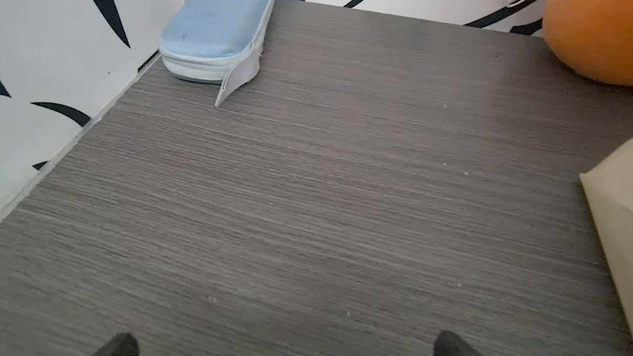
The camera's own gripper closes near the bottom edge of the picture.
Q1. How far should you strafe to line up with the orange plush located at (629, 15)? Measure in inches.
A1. right by 10.5

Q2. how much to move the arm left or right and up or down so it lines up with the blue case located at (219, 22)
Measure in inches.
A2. left by 2.0, up by 3.3

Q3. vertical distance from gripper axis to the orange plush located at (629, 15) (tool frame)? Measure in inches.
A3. up by 3.5

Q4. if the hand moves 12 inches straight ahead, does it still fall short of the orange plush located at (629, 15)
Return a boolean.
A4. False

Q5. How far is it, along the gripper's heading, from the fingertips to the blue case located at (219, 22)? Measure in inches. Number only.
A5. 9.1

